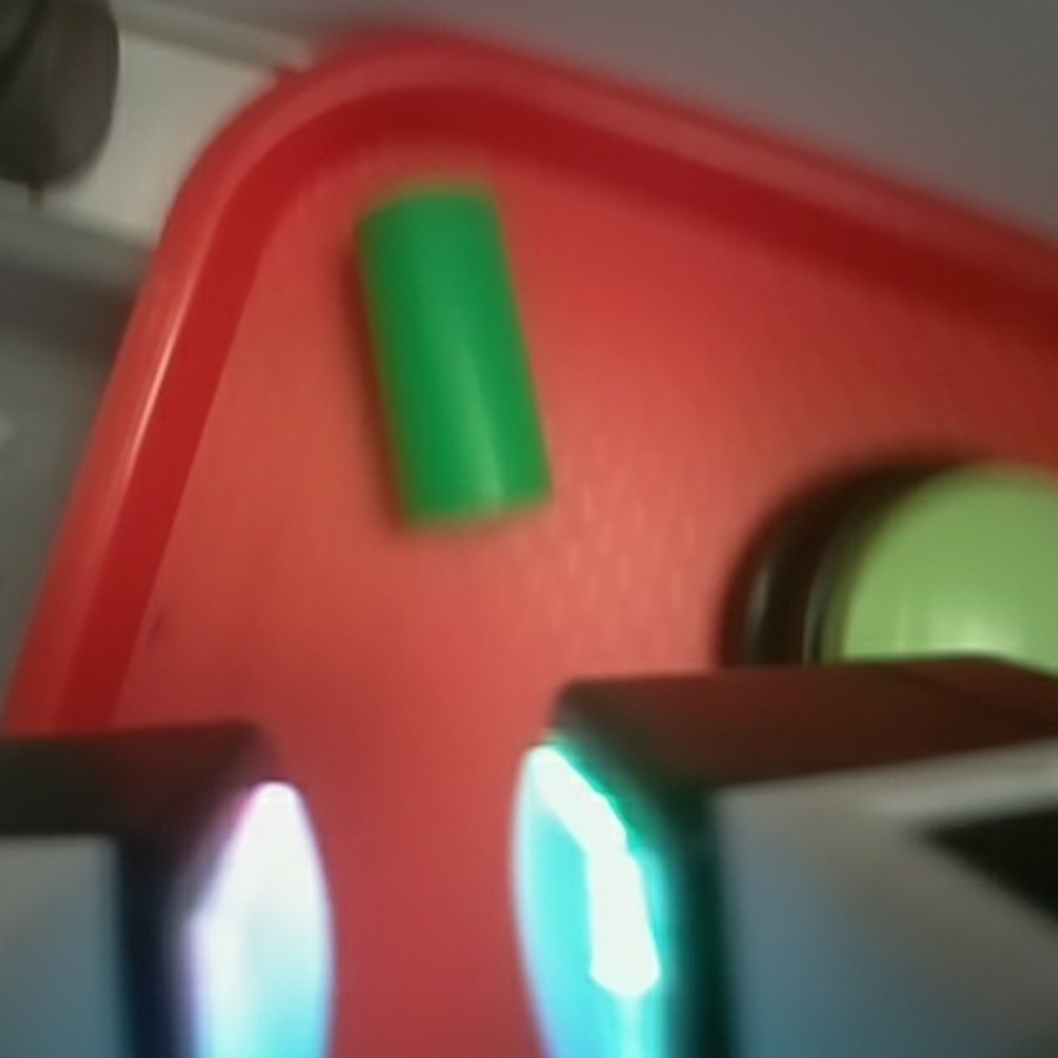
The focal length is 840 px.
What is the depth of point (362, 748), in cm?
16.4
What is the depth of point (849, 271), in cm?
17.5
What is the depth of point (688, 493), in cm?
17.2
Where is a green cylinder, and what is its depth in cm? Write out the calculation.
Position in the image: (438, 289)
Edges: (418, 191), (481, 515)
Size in pixels = sqrt((481 - 418)**2 + (515 - 191)**2) = 330 px
Physical size ~ 6.2 cm
Depth = focal length * physical size / size in pixels = 840 * 6.2 / 330 = 15.8 cm
